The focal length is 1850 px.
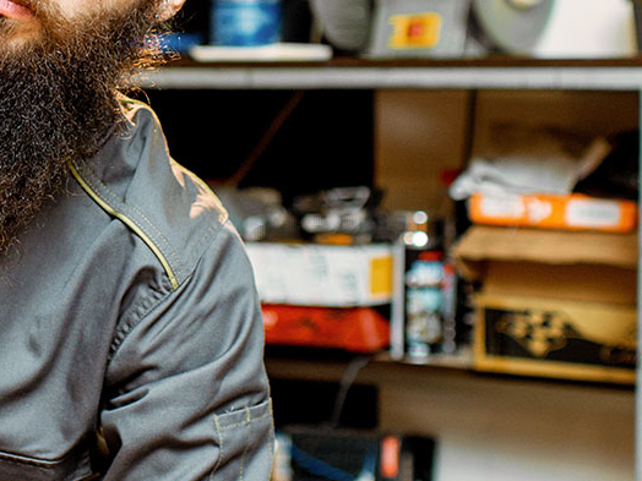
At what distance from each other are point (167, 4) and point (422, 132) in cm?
192

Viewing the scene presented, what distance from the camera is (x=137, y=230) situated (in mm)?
1479

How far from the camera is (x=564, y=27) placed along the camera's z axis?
10.8 feet

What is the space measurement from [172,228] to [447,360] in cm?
161

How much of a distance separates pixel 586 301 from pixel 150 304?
1591 mm

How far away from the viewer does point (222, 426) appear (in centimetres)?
143

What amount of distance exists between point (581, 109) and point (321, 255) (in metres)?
0.56

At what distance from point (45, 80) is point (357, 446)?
1.88m

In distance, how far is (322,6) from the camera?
298cm

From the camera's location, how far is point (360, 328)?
10.0 feet

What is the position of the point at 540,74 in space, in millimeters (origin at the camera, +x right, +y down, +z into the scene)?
(307, -238, 2706)

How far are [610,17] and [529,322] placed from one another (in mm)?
590

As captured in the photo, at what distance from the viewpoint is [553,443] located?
336cm

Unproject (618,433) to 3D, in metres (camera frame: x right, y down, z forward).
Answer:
(0.50, 0.33, 3.31)

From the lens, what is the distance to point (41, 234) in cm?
148

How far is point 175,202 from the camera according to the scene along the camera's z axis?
154 cm

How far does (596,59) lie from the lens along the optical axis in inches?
103

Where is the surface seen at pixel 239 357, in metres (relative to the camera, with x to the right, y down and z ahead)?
(-0.06, 0.09, 1.47)
